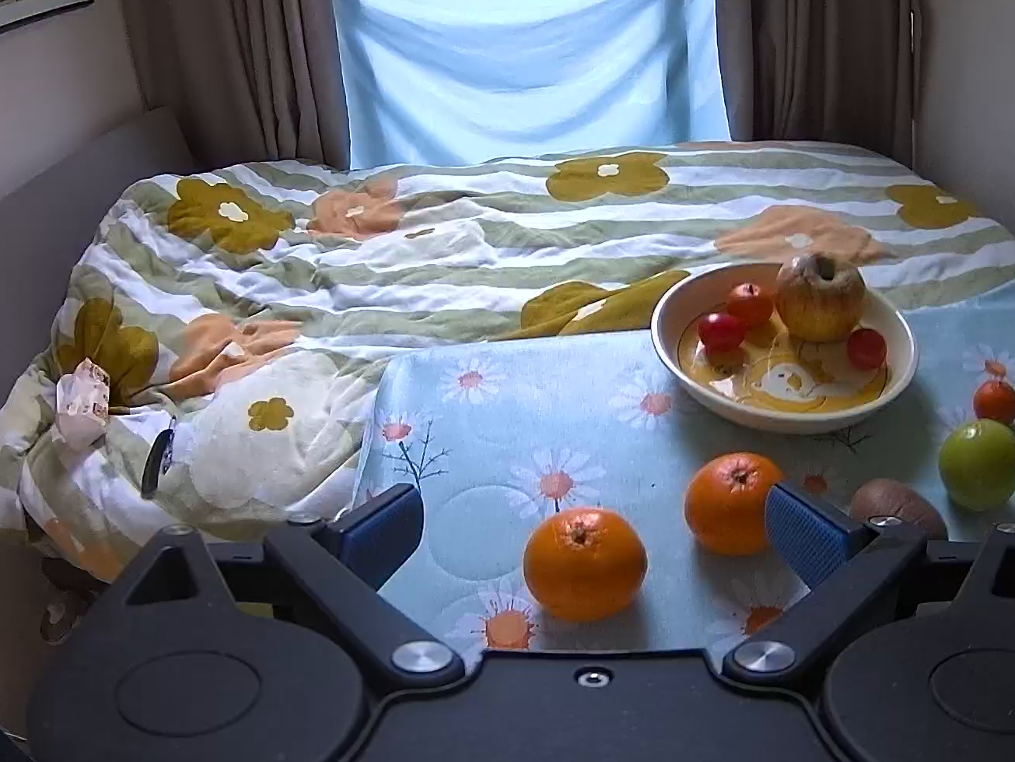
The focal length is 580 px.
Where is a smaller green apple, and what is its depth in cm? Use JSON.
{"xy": [981, 456], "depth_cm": 27.8}
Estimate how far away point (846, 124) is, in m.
1.45
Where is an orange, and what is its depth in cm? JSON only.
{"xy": [583, 558], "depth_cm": 25.9}
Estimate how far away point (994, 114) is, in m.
1.01
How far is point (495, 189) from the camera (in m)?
1.20
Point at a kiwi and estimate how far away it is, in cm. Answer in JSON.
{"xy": [876, 498], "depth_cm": 28.2}
